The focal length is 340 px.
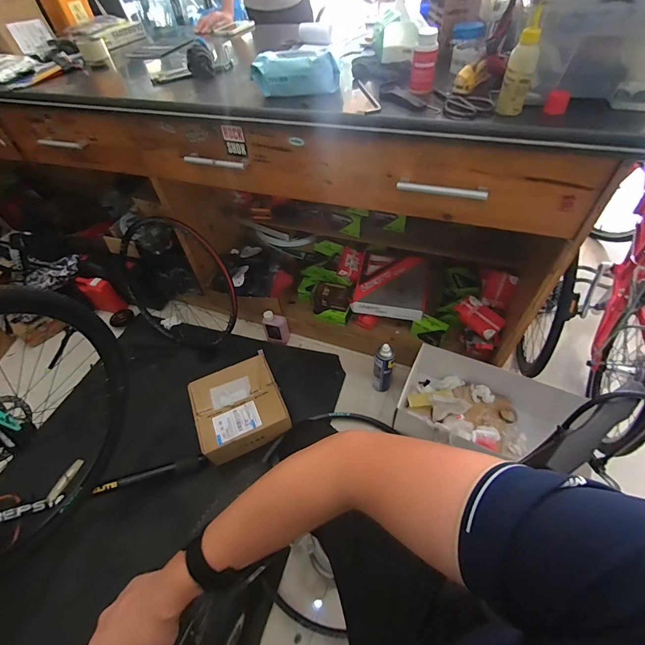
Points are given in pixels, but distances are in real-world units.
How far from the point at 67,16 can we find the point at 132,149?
0.76 m

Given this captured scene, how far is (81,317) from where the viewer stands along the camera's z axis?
34.97 inches

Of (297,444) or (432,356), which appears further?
(432,356)

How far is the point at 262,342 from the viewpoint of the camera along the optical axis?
1.43 m

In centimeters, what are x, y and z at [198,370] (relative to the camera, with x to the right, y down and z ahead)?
(-51.7, 20.0, 139.7)

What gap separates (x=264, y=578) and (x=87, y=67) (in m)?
1.63

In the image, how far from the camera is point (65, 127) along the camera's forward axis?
105.7 cm

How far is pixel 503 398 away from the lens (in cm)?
113.0

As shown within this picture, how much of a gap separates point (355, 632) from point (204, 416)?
2.486 ft

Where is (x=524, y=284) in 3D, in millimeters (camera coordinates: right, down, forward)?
(624, -119, 1052)

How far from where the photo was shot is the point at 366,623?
0.46 m

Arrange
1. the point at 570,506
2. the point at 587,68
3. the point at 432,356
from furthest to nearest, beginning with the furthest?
the point at 432,356
the point at 587,68
the point at 570,506

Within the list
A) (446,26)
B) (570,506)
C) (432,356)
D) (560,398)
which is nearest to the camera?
(570,506)

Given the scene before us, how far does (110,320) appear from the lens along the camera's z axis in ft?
5.17

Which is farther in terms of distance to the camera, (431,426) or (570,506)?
(431,426)

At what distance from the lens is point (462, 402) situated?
3.660 feet

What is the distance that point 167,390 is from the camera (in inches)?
53.06

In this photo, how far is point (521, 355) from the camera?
1.25 metres

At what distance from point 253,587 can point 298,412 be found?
0.51 meters

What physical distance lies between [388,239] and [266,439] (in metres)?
0.80

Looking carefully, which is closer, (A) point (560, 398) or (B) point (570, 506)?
(B) point (570, 506)

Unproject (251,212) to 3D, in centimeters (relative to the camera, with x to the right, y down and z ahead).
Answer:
(-27.1, -42.0, 129.0)

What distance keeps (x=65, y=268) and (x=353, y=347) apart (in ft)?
4.44
